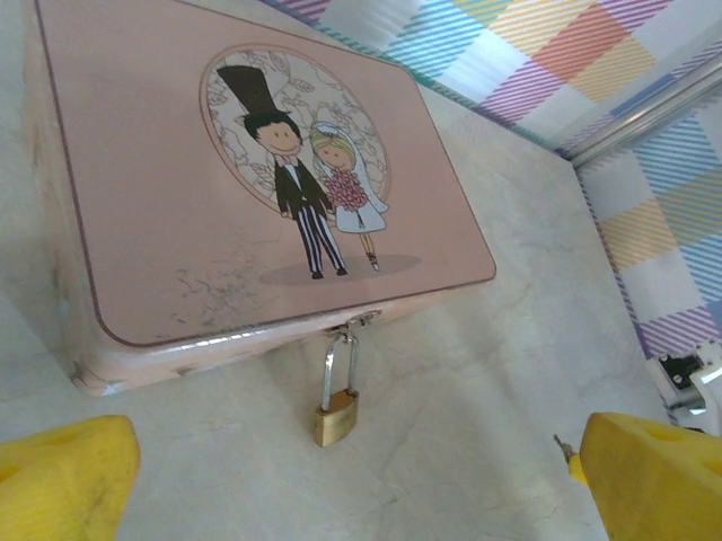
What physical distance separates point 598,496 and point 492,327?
0.340m

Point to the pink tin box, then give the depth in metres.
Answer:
[226,169], 0.200 metres

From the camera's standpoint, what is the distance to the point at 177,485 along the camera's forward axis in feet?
0.706

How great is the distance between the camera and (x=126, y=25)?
0.648 ft

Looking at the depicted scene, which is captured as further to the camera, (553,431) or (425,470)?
(553,431)

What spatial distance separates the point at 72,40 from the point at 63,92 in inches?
1.13

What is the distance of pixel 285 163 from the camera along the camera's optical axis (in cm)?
22.3

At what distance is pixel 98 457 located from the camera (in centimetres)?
8.0

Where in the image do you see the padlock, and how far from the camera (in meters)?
(336, 417), 0.256 meters

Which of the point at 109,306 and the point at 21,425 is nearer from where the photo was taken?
the point at 109,306

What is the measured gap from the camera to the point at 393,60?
0.521 metres

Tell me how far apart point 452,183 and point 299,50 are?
132 millimetres

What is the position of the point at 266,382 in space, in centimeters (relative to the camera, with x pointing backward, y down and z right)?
(-26.4, 6.6, -5.2)

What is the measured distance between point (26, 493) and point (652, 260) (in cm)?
77.9

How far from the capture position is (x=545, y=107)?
643 mm

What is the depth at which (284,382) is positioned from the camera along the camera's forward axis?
271 mm

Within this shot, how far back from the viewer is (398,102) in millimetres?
309

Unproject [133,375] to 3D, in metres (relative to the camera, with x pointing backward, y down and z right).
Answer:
(-0.182, 0.043, -0.091)

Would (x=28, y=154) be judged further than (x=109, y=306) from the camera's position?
Yes
